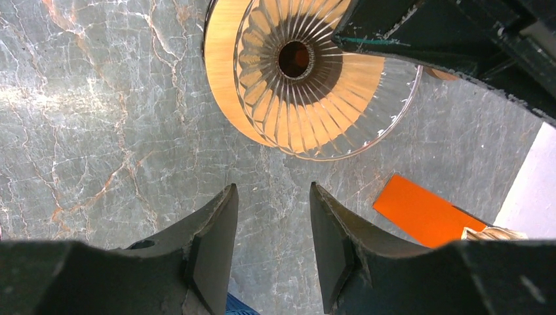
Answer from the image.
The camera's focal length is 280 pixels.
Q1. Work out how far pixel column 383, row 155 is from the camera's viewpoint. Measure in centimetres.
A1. 36.4 centimeters.

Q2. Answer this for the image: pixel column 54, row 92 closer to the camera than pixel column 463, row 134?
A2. Yes.

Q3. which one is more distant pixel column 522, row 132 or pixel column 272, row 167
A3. Pixel column 522, row 132.

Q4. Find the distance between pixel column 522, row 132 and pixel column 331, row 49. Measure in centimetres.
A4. 45.0 centimeters.

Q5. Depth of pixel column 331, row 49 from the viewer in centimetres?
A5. 18.2 centimeters.

